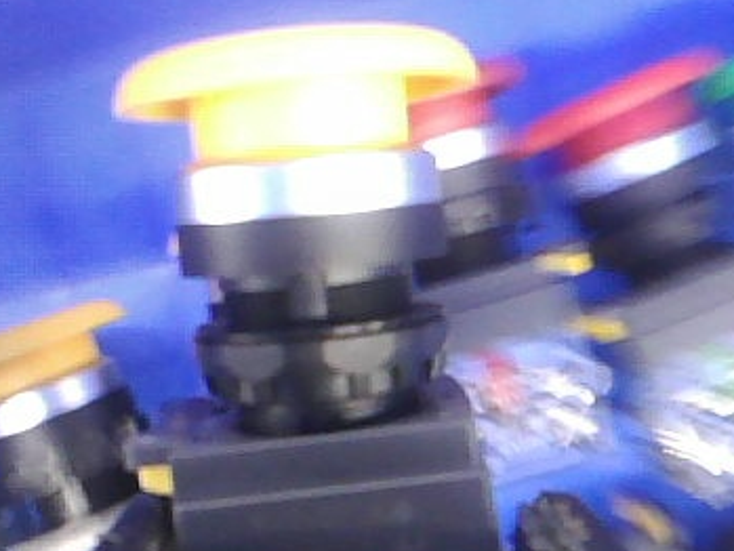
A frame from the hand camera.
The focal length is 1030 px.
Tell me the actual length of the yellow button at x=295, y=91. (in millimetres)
38mm
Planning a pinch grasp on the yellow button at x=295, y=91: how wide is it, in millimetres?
12mm
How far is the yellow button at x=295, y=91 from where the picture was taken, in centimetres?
10.1cm
